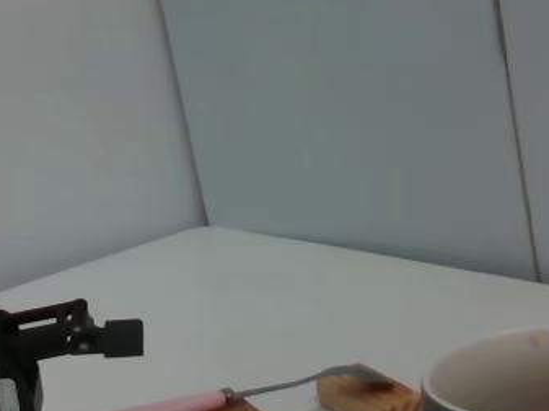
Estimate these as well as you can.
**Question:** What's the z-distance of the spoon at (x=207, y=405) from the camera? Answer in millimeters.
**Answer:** approximately 493 mm

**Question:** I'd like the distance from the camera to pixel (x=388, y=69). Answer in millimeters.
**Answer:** approximately 744 mm

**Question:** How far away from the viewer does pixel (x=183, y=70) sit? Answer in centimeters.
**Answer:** approximately 96.9 cm

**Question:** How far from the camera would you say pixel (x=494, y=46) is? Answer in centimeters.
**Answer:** approximately 66.1 cm

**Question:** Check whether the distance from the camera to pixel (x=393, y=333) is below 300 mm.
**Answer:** nope

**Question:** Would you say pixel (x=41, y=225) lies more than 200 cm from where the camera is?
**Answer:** nope

